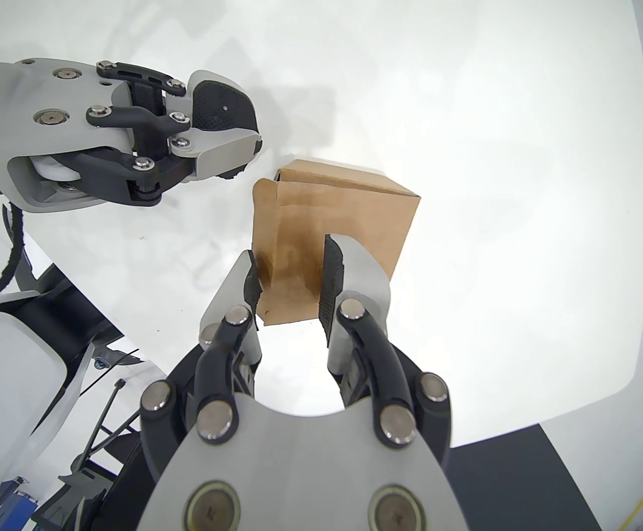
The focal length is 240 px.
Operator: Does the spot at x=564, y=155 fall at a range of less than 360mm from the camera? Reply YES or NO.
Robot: YES.
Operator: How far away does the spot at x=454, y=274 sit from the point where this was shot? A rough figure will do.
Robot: 235mm.
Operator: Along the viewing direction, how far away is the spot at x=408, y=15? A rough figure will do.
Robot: 153mm.
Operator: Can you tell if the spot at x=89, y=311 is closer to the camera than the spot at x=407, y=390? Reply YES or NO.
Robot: NO.
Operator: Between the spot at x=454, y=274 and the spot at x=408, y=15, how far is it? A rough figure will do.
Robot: 216mm.
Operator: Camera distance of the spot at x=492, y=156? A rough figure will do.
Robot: 187mm.
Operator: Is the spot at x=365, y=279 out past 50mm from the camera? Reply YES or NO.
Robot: YES.
